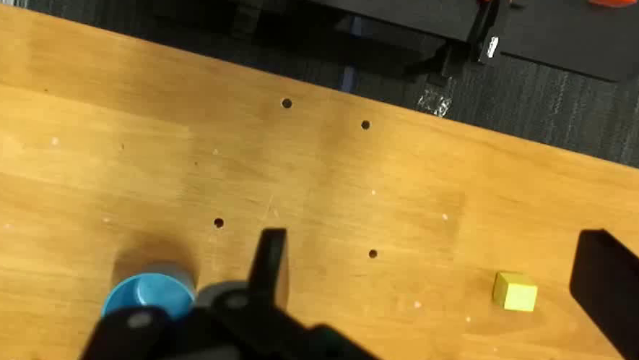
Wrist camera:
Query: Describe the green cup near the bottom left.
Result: The cup there is blue, not green.
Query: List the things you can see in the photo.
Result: Wooden table, cup, small block, black gripper, dark floor
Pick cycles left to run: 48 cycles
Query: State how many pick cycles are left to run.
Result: There are 48 pick cycles left to run.
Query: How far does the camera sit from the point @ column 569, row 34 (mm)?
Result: About 740mm from the camera.
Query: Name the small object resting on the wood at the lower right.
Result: A yellow block
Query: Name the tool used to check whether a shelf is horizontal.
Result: A spirit level
